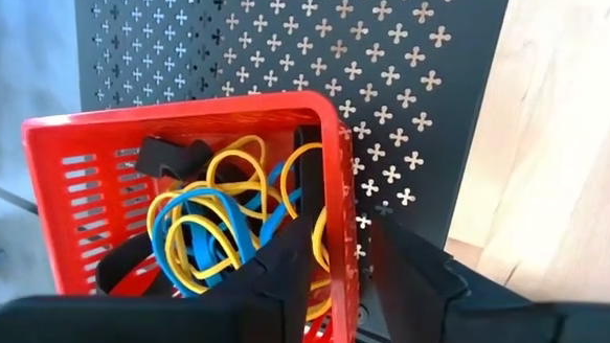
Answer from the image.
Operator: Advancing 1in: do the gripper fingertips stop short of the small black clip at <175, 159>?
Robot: yes
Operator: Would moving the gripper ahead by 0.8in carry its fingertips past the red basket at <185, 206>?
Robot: no
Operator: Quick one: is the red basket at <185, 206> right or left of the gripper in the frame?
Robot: left
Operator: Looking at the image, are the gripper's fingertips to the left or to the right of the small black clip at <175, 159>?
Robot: right
